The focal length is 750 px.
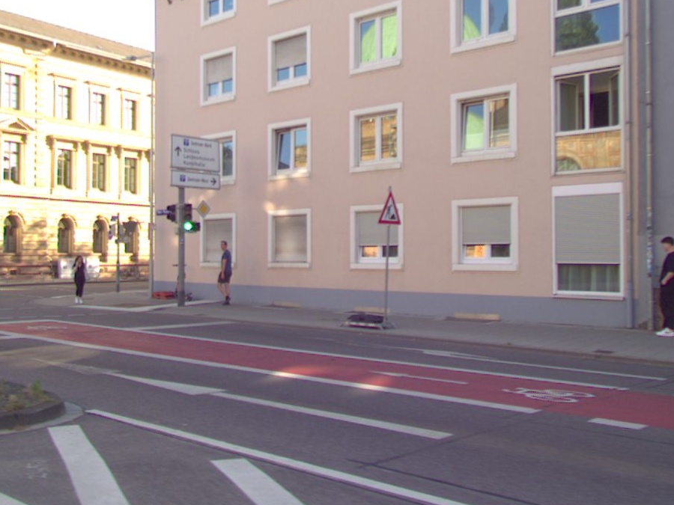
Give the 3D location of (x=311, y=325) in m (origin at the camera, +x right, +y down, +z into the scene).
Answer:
(-0.60, 1.60, 16.81)

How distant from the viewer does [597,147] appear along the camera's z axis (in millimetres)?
16864

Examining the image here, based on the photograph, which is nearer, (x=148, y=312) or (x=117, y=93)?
(x=148, y=312)

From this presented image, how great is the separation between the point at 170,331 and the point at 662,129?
10.9 metres

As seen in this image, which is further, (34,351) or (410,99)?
(410,99)

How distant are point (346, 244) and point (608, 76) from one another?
7785 mm

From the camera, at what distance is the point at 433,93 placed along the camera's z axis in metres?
19.3

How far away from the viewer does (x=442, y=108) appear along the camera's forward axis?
1909 cm

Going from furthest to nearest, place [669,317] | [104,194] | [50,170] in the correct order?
[104,194], [50,170], [669,317]

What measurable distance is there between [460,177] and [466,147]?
30.5 inches

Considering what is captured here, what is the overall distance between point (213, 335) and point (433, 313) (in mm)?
6758

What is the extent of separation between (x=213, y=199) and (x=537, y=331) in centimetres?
1243

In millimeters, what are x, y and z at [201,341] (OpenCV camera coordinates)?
(-2431, 1557, 13288)

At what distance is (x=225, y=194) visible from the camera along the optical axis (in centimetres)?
2414

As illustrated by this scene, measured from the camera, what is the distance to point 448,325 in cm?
1696

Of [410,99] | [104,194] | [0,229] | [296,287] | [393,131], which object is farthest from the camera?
[104,194]

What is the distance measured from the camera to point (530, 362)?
452 inches

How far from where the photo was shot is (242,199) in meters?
23.6

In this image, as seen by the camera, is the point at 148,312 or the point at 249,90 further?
the point at 249,90

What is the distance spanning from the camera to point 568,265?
17471 mm

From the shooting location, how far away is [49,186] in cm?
5134

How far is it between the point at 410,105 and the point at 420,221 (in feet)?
9.67

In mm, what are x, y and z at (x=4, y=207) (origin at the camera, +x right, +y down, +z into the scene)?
(-21978, -2869, 47794)
